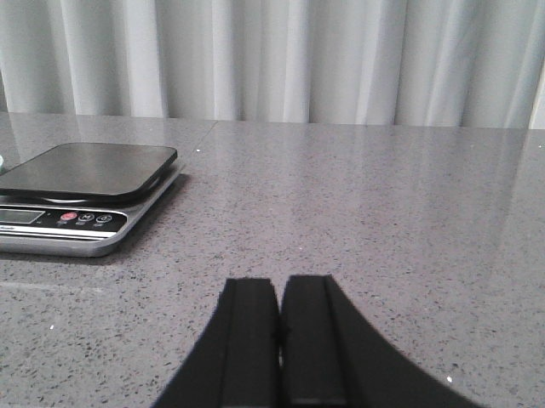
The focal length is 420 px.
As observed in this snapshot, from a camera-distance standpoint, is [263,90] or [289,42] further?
[263,90]

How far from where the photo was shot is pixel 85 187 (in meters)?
0.36

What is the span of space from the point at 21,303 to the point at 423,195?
38.4 centimetres

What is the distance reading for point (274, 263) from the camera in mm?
323

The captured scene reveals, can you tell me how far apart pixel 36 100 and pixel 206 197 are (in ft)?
1.81

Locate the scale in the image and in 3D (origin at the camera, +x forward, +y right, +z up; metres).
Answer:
[77,195], at (0.353, -0.160, -0.001)

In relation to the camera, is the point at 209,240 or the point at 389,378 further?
the point at 209,240

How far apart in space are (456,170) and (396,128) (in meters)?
0.23

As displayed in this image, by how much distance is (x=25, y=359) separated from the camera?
0.23 metres

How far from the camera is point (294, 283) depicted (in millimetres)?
104

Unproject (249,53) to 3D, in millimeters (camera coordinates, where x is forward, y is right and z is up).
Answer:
(752, -37, 251)

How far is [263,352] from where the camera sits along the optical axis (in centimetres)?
7.7

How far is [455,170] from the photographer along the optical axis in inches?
21.24

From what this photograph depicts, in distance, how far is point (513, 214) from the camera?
0.42 m

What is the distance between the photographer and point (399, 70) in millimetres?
746

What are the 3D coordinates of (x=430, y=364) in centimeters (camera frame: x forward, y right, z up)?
(23.1, 8.8, -9.3)

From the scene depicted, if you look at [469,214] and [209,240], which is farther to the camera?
[469,214]

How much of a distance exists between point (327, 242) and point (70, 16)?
2.104 ft
